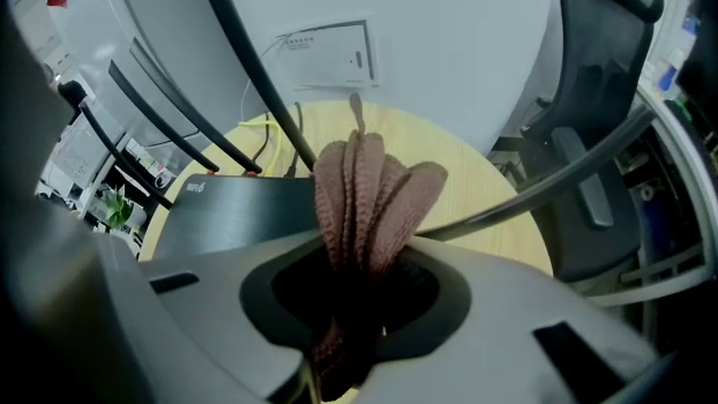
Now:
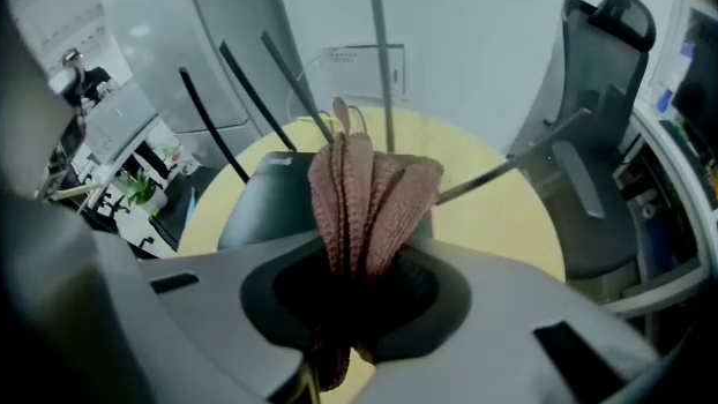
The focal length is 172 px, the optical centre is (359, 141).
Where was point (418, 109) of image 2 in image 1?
[392, 95]
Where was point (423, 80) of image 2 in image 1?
[393, 61]
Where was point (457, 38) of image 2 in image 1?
[429, 7]
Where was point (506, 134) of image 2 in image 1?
[495, 118]
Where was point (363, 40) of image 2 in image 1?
[318, 22]
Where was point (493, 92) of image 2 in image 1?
[478, 71]
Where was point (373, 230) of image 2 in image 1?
on the gripper
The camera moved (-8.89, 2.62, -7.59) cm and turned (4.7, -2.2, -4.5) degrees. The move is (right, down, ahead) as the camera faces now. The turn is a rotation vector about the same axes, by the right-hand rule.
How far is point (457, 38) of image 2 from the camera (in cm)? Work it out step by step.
Same point in image 1: (429, 7)
Lens distortion: too large to triangulate
Estimated depth ≈ 43.8 cm
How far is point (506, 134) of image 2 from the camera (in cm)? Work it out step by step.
Same point in image 1: (495, 118)
Lens distortion: too large to triangulate
Estimated depth ≈ 60.1 cm
